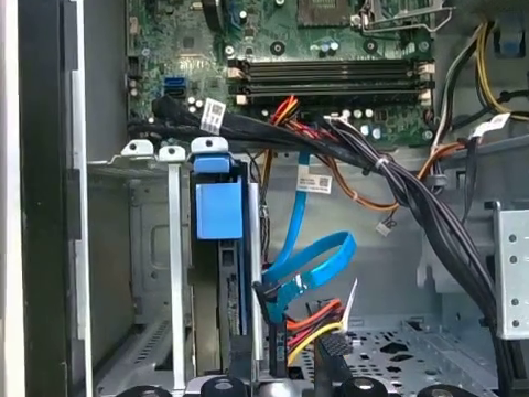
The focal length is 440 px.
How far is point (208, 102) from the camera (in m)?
0.270
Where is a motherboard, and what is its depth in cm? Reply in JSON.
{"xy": [254, 12], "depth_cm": 35.1}
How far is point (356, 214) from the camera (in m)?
0.364
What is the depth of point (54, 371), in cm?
18.8
